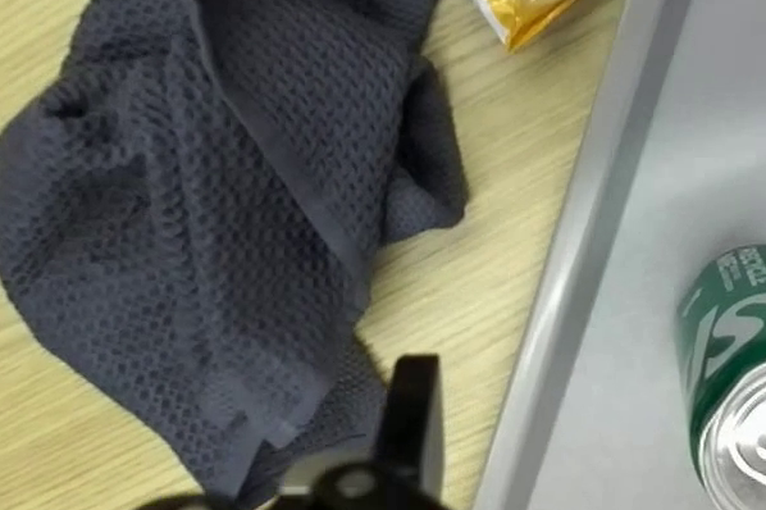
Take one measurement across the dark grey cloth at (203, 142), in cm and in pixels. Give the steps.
Physical span ≈ 12.5 cm
Opposite edges: (58, 78), (410, 235)
Apparent span = √((410 - 58)² + (235 - 78)²) = 385 px
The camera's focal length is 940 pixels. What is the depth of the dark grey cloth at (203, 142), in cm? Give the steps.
Distance from the camera = focal length × physical span / apparent span = 940 × 12.5 / 385 = 30.5 cm
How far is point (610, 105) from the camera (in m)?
0.304
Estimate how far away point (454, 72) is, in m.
0.323
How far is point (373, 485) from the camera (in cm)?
11.6
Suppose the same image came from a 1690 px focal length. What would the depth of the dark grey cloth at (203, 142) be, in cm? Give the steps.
Distance from the camera = focal length × physical span / apparent span = 1690 × 12.5 / 385 = 54.9 cm
